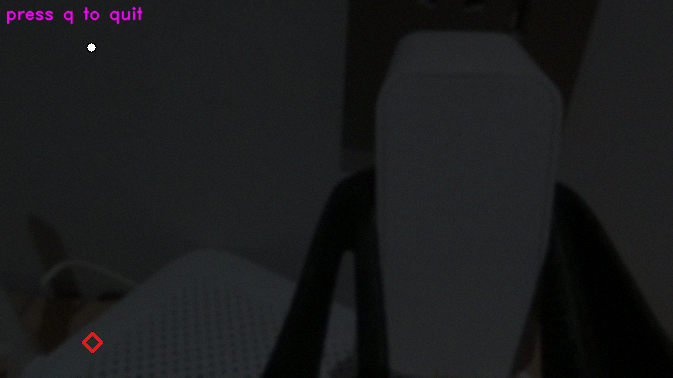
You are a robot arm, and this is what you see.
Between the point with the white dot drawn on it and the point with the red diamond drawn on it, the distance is 111 mm.
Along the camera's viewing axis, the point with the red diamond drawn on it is 247 mm out.
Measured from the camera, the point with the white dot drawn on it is 245 mm away.
